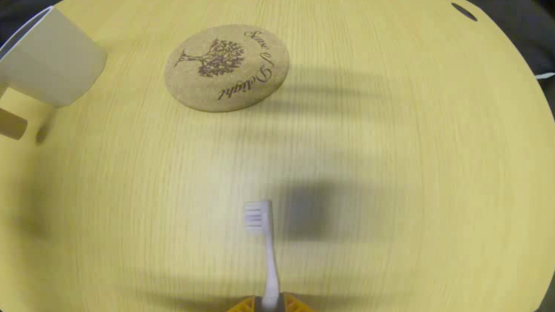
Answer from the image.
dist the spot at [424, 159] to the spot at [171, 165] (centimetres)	18.7
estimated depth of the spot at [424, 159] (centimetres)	16.2
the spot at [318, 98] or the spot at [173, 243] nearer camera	spot at [173, 243]
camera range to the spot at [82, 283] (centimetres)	14.2
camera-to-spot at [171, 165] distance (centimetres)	17.0
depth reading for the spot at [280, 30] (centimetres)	20.6
